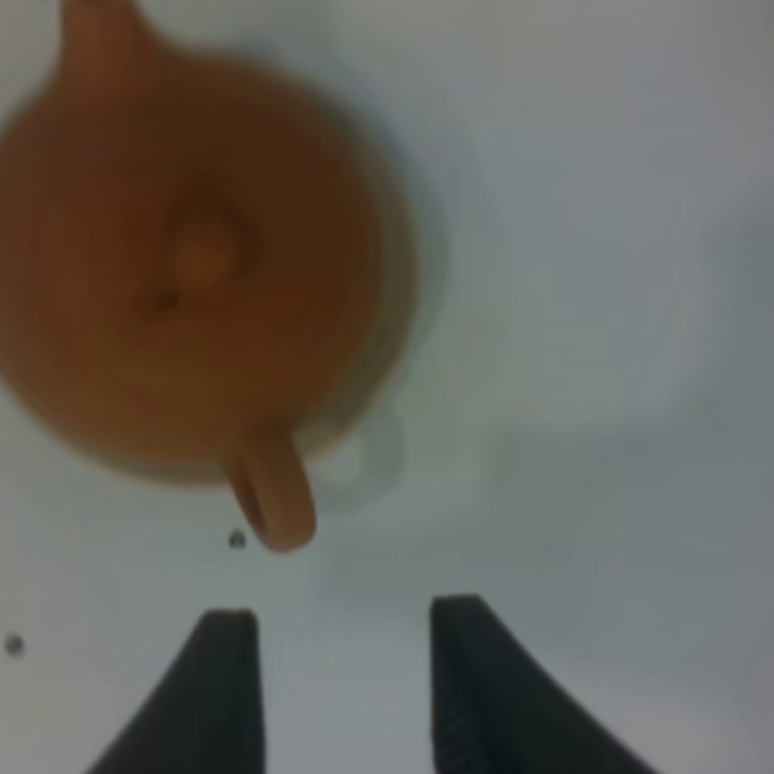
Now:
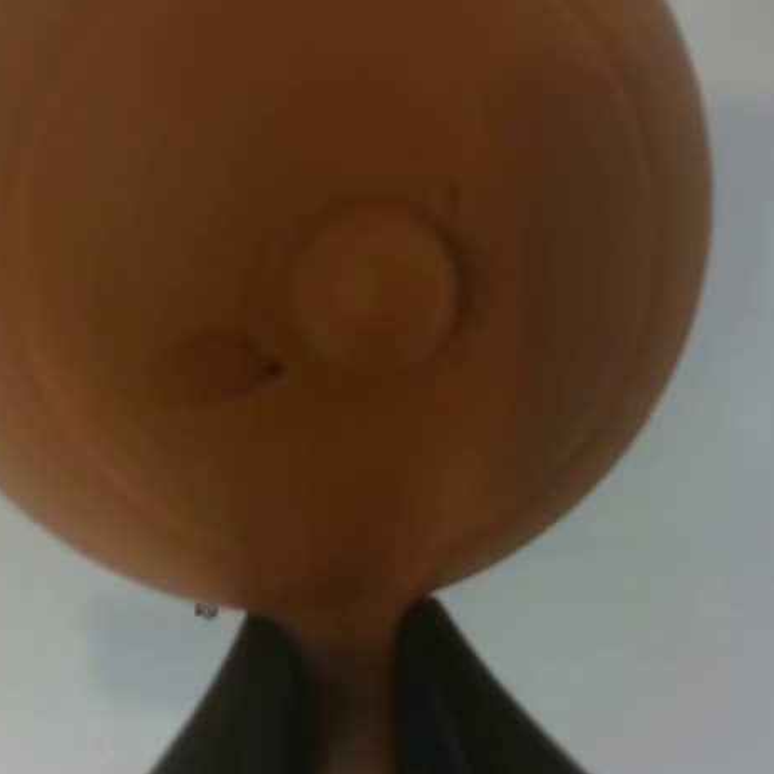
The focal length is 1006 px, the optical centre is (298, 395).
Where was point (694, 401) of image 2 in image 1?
[524, 294]
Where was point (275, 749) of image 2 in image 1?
on the gripper
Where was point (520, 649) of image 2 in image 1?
[474, 515]
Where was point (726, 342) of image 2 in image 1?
[528, 246]
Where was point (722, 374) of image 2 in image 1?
[537, 269]
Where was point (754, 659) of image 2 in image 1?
[667, 472]
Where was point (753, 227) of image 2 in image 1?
[510, 163]
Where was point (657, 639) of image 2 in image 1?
[579, 478]
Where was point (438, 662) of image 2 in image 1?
on the gripper
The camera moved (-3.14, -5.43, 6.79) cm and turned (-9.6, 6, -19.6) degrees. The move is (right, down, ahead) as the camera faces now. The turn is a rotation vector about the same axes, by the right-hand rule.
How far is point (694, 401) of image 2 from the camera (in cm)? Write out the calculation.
Match in image 1: (524, 294)
Lens distortion: small
Without the rotation = (524, 294) rotated by (9.6, -6, 19.6) degrees = (471, 192)
Shift in x = 471 - 694 = -223 px
Pixels from centre = 471 - 298 = 173 px
Depth = (focal length * move right - pixels from centre * move ahead) / shift = (1006 * (-3.14) - 173 * 6.79) / (-223) = (-3158.84 - 1174.67) / (-223) = -4333.51 / (-223) = 19.4 cm
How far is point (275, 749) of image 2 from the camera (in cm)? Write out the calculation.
Match in image 1: it moves with the camera, so can't triangulate
Depth by eye: about 8.7 cm
